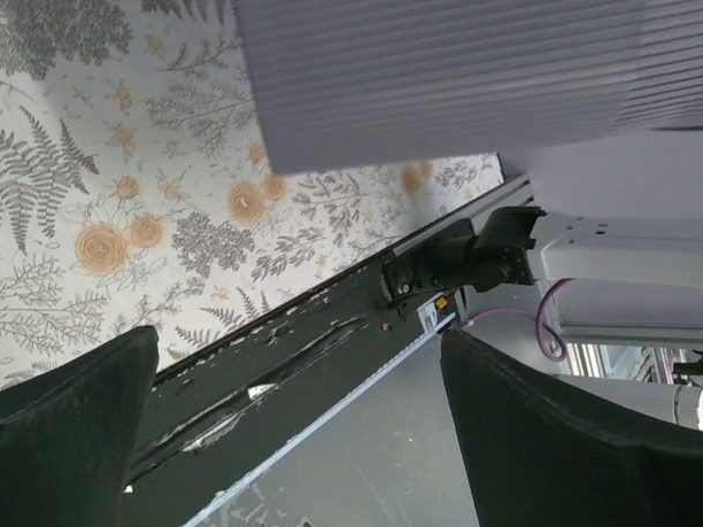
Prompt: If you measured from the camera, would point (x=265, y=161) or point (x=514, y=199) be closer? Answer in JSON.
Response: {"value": "point (x=265, y=161)"}

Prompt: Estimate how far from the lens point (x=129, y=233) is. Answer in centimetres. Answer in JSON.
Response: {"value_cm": 39.7}

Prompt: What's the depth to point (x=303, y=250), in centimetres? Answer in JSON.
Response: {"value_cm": 52.8}

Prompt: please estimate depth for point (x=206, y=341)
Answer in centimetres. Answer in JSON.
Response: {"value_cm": 43.9}

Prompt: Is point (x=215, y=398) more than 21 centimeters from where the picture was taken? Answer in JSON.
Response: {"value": true}

